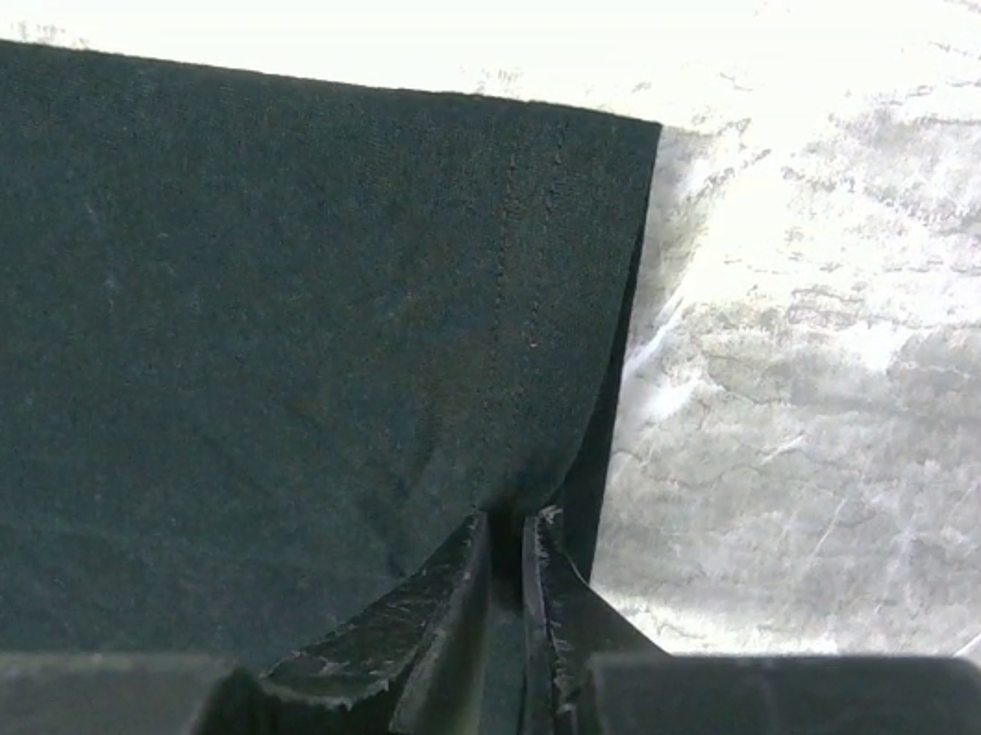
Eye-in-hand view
**distance left right from fingers to the cloth at pixel (295, 315)? Give it in centimeters. Reply in plain English.**
Roughly 4.0 centimetres to the left for the cloth at pixel (295, 315).

**How far forward must the end effector still travel before its fingertips draw level with the cloth at pixel (295, 315)? Give it in centimeters. Reply in plain English.**
2.6 centimetres.

